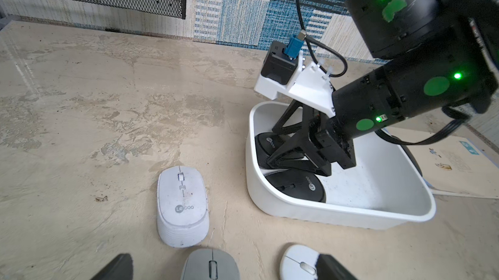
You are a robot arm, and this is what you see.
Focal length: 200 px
Q: What's the grasp width for the white mouse near 182,197? A rough figure will do.
A: 53 millimetres
Q: Report the depth value at the white mouse near 182,197. A rough figure will do.
A: 227 millimetres
Q: Measure longest side of the white mouse near 182,197. A rough figure will do.
A: 93 millimetres
